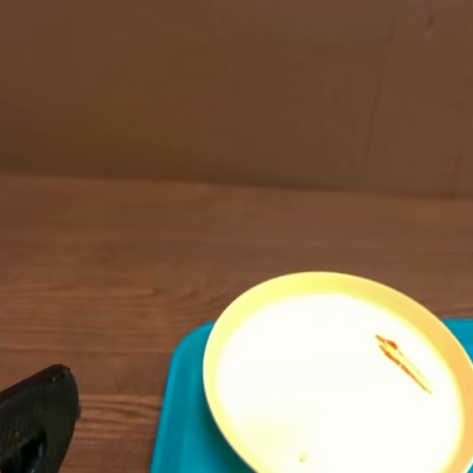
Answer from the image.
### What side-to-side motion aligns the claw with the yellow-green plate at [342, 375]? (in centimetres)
right: 4

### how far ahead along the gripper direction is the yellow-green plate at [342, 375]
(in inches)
6

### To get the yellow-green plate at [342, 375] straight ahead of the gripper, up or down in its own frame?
down

